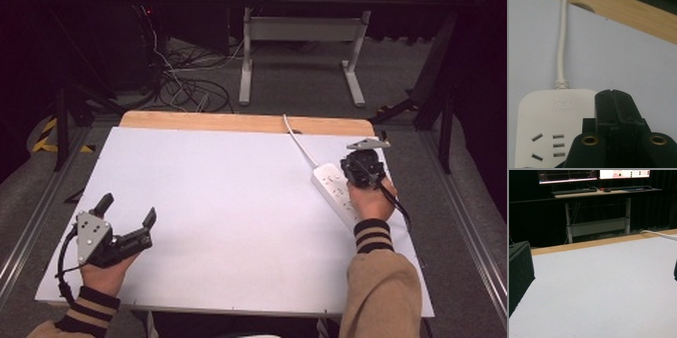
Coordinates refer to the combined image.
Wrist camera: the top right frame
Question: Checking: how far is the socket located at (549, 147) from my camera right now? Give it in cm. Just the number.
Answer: 13.7

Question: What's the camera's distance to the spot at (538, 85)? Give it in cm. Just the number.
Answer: 20.2

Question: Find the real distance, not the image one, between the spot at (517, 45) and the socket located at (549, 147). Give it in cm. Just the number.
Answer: 13.8

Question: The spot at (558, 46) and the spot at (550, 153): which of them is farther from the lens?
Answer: spot at (558, 46)

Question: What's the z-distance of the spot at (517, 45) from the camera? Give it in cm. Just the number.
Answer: 22.9

